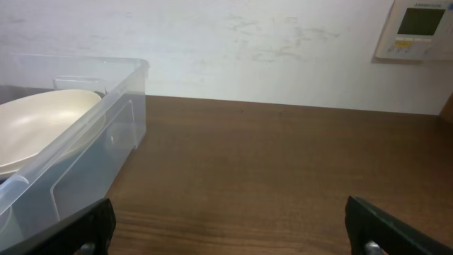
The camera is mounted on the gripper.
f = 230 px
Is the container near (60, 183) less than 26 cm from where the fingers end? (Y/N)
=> Y
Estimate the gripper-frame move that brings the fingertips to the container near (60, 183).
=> left by 14.8 cm; down by 6.0 cm; forward by 9.2 cm
